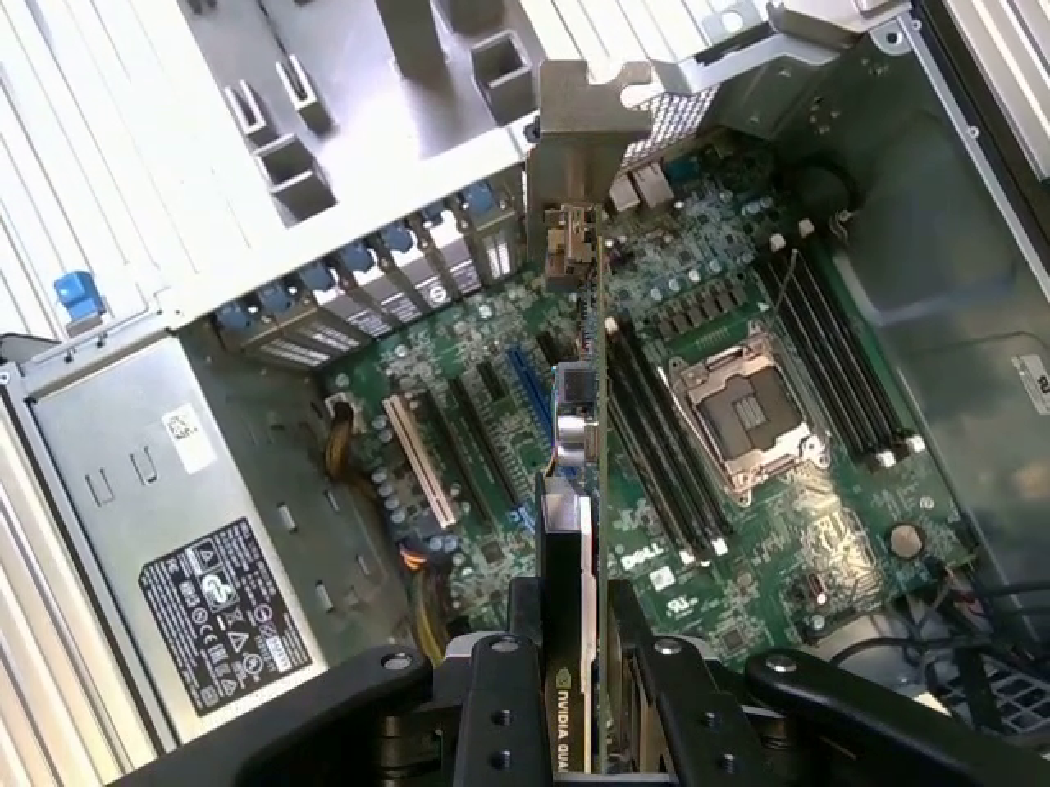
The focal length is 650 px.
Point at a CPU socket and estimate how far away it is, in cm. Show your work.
Location: (734, 397)
Edge pixels: (697, 441), (791, 390)
Size in pixels = sqrt((791 - 697)**2 + (441 - 390)**2) = 107 px
Real size ~ 6.7 cm
Distance = focal length * real size / size in pixels = 650 * 6.7 / 107 = 40.7 cm
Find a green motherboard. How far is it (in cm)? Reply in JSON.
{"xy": [808, 564], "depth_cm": 39.9}
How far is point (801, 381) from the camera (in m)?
0.403
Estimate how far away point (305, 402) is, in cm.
37.7
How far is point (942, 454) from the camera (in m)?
0.392
